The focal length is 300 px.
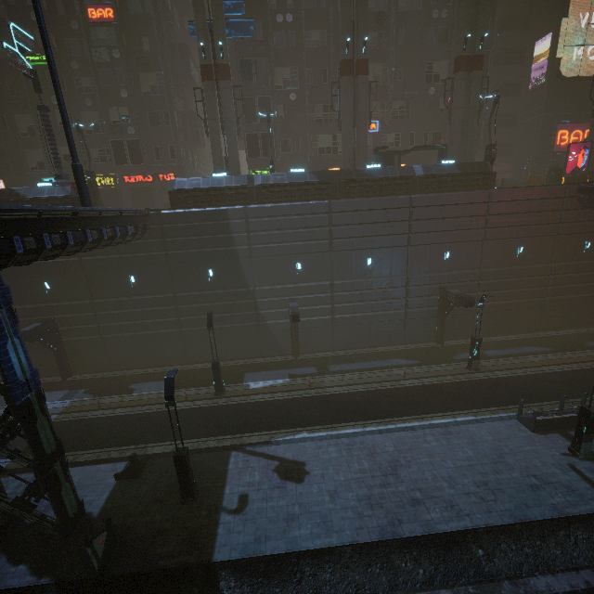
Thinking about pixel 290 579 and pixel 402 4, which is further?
pixel 402 4

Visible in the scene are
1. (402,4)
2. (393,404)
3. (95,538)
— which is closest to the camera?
(95,538)

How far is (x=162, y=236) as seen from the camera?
21156mm

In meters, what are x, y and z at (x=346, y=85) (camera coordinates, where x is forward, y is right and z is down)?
(23.16, 3.87, -16.46)

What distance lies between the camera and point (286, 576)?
402 inches

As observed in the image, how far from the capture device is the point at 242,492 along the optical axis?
1274cm

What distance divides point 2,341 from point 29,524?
841cm

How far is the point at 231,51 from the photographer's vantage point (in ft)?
99.0

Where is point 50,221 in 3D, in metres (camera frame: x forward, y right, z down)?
(11.29, -9.37, -2.88)

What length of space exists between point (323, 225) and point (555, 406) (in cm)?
1768

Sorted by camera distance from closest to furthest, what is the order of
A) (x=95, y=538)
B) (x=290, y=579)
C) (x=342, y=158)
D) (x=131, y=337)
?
(x=290, y=579)
(x=95, y=538)
(x=131, y=337)
(x=342, y=158)

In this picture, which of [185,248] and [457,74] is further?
[457,74]

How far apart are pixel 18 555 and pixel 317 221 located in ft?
71.5

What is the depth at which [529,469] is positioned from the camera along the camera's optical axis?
42.5ft

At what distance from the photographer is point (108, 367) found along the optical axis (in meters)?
23.7

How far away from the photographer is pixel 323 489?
41.4 feet

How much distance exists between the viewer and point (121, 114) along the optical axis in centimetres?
2727

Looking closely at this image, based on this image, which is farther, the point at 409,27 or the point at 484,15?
the point at 409,27

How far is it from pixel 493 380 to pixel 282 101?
98.7 ft

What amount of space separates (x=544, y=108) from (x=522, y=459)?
34745 mm

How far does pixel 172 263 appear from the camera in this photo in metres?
21.7

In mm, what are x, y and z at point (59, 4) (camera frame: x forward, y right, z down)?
(26016, -20772, -25650)

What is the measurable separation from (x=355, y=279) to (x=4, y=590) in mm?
22518
